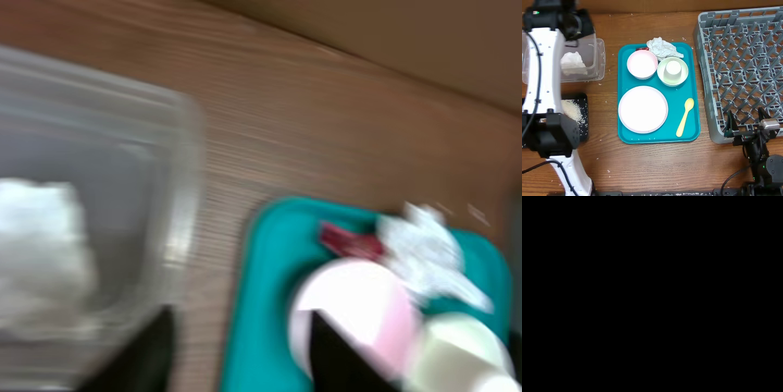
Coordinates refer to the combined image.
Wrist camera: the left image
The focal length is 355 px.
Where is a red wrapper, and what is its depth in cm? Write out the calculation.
Pixel: (339, 238)
Endpoints: (320, 236), (382, 252)
Size in pixels = √((382 − 320)² + (252 − 236)²) = 64 px
Real size ≈ 5.9 cm
Depth = focal length × real size ÷ size in pixels = 355 × 5.9 ÷ 64 = 32.7 cm
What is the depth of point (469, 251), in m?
0.39
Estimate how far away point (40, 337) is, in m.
0.28
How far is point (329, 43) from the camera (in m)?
0.38
